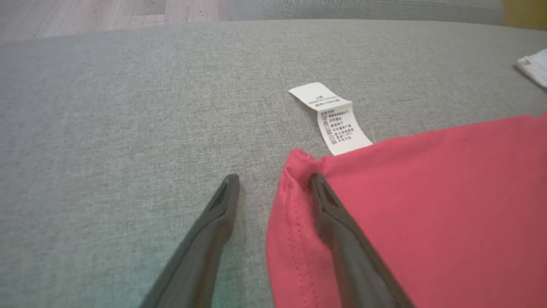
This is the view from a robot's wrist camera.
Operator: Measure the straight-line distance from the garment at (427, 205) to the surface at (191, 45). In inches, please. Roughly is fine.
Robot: Around 8 in
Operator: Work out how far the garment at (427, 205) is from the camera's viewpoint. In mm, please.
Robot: Around 103 mm
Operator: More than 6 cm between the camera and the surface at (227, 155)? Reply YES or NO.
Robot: YES
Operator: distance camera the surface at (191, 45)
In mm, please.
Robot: Around 163 mm
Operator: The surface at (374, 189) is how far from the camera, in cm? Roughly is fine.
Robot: Around 11 cm
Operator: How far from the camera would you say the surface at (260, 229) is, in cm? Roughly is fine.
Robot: Around 10 cm
